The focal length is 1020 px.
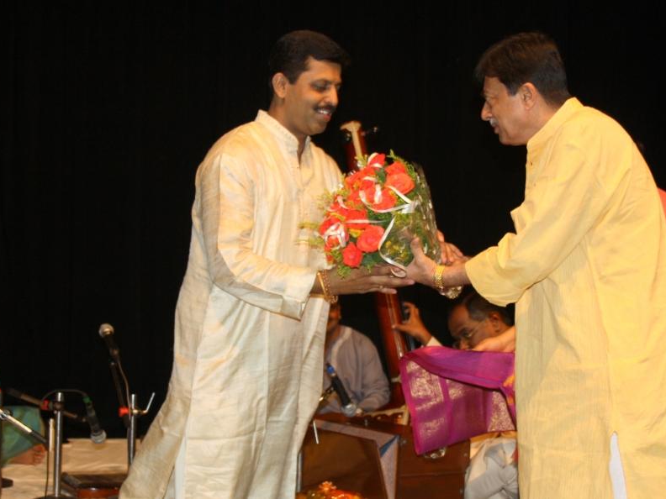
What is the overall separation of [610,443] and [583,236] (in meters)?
0.49

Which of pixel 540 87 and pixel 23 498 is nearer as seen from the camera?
pixel 540 87

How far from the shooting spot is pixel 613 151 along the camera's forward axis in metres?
2.48

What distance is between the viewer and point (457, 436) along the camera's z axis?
14.1ft

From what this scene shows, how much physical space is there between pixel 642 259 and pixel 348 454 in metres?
2.53

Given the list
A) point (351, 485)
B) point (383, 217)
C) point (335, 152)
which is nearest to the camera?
point (383, 217)

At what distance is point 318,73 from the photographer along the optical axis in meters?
3.48

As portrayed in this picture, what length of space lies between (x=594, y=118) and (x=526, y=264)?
395mm

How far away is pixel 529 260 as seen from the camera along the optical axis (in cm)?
247

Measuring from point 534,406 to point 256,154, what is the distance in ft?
4.18

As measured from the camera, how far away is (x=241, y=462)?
125 inches

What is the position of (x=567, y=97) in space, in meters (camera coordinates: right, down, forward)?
(0.62, -0.40, 2.72)

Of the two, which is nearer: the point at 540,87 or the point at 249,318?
the point at 540,87

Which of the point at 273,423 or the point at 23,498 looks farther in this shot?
the point at 23,498

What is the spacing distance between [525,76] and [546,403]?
85 cm

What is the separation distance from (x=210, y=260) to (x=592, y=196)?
1.23m

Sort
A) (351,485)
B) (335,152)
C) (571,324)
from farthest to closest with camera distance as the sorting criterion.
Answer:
(335,152)
(351,485)
(571,324)

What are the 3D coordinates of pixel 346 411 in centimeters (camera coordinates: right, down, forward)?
(6, 73, 459)

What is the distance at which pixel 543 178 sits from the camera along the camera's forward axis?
8.23 feet

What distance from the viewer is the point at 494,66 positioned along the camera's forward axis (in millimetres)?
2757

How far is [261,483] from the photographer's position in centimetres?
332

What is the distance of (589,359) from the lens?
243 cm

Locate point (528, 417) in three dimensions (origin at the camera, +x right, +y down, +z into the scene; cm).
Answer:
(48, 41, 255)
